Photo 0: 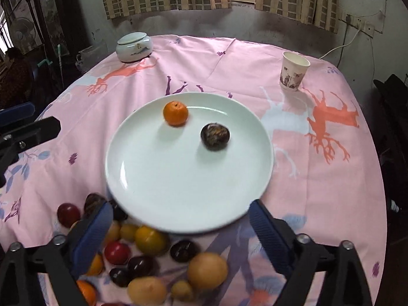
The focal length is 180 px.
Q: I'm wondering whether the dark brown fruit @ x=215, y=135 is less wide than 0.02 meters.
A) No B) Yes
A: A)
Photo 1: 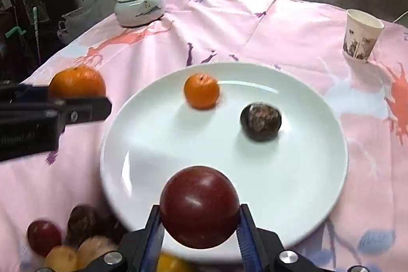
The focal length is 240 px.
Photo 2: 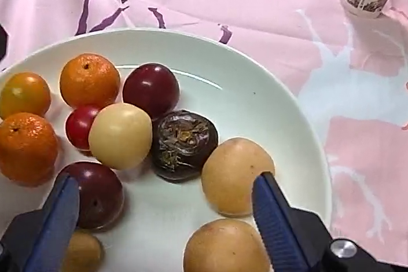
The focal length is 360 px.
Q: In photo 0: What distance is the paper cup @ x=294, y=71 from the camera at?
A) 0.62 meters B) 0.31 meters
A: B)
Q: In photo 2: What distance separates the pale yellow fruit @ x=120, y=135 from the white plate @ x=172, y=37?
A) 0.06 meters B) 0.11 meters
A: B)
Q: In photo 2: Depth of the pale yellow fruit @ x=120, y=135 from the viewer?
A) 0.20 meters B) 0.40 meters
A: A)
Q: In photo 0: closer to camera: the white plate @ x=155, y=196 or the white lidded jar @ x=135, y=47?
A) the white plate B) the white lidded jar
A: A)
